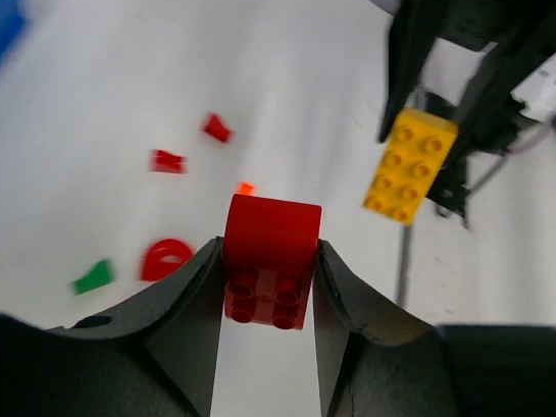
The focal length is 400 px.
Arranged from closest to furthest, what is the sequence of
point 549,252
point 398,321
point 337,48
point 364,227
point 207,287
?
1. point 398,321
2. point 207,287
3. point 364,227
4. point 337,48
5. point 549,252

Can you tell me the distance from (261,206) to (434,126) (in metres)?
0.121

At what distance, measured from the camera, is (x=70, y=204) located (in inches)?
14.01

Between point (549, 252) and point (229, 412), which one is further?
point (549, 252)

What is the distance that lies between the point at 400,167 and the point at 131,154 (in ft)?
0.907

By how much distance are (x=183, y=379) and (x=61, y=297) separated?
29.2cm

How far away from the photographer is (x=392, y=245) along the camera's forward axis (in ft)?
1.669

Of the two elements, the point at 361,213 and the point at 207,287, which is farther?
the point at 361,213

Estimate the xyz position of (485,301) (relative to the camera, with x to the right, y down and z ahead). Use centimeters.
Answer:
(29.3, 13.1, 55.8)

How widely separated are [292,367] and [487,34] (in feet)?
1.074

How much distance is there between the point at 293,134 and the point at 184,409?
1.422ft

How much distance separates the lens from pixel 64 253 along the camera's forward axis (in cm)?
34.1

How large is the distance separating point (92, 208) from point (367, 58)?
0.462 m

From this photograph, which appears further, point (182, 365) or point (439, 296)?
point (439, 296)

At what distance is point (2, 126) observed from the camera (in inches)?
13.87

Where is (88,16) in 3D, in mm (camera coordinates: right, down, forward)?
(-204, -207, 425)

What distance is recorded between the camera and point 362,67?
602mm

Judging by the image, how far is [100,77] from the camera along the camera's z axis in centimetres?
40.8

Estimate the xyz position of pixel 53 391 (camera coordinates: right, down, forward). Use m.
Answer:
(-0.025, 0.020, 0.045)

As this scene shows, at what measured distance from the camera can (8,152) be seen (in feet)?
1.140

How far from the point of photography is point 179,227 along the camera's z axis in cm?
39.3

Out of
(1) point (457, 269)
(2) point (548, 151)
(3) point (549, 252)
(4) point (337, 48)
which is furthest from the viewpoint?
(2) point (548, 151)

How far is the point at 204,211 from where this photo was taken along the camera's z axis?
41.0cm
